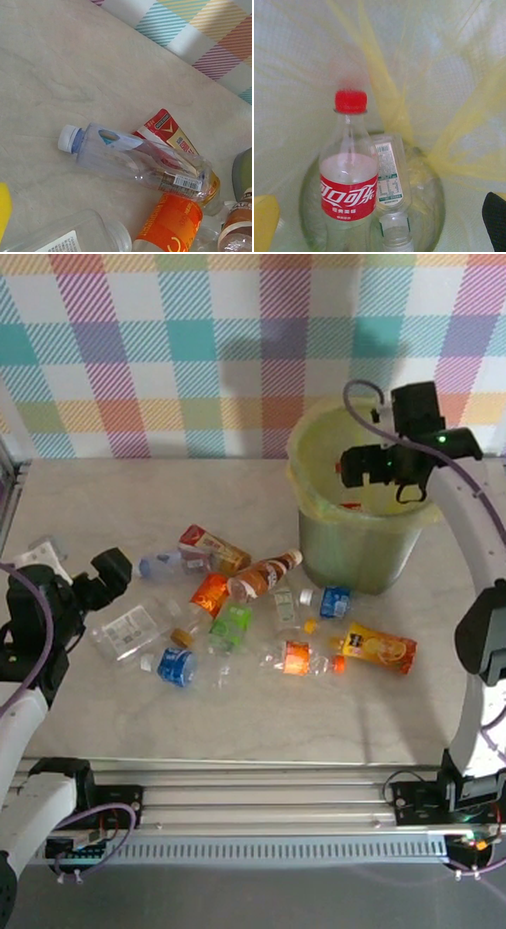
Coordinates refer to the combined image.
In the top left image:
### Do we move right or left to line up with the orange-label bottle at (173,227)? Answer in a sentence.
That's right.

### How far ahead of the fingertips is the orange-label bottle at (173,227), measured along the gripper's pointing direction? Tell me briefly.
About 11.8 centimeters.

